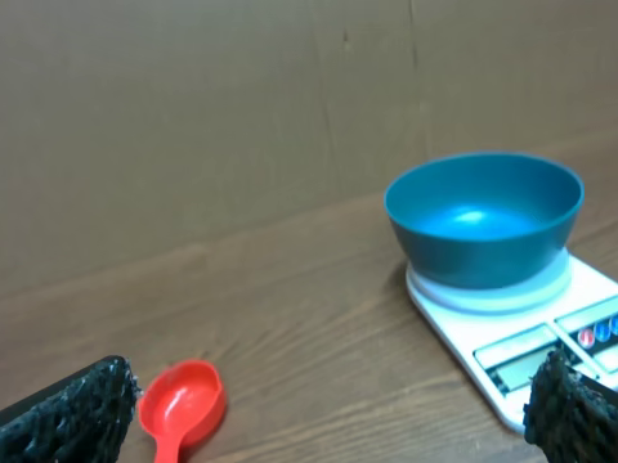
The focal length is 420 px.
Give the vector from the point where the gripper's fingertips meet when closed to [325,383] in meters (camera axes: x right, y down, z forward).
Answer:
(0.008, 0.092, 0.249)

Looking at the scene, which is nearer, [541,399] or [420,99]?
[541,399]

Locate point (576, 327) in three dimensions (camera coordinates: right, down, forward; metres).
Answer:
(0.205, 0.074, 0.305)

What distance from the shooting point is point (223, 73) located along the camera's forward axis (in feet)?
1.81

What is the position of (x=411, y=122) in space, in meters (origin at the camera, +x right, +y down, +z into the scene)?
(0.155, -0.164, 0.623)

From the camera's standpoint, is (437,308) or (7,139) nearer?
(437,308)

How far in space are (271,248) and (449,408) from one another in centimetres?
32.7

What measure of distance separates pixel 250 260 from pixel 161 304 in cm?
11.8

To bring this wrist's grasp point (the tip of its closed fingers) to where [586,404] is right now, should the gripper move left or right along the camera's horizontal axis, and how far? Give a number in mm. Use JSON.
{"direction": "right", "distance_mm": 45}

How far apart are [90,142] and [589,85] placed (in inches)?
29.68

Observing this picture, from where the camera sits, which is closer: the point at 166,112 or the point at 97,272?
the point at 166,112

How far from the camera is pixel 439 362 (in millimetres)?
335

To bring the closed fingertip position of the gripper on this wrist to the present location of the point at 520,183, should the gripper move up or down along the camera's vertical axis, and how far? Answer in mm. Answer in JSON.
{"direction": "up", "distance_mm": 82}

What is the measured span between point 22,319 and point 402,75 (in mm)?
599

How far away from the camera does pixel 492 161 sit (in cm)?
41.6

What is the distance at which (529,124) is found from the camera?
2.155ft

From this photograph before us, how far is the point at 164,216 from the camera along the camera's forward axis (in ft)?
2.02

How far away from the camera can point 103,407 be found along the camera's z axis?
0.09 m

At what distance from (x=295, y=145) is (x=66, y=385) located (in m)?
0.55

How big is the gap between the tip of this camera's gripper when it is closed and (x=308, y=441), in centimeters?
23.8

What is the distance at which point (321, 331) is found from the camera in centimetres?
40.1

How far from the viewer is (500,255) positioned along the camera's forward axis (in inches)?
11.88

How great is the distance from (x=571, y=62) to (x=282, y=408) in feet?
2.18

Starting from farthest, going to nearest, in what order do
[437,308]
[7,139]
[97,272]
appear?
1. [97,272]
2. [7,139]
3. [437,308]

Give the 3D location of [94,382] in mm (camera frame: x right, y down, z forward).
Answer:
(-41, 29, 84)

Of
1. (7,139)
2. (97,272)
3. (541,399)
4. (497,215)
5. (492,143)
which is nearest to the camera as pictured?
(541,399)

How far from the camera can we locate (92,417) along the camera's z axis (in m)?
0.08
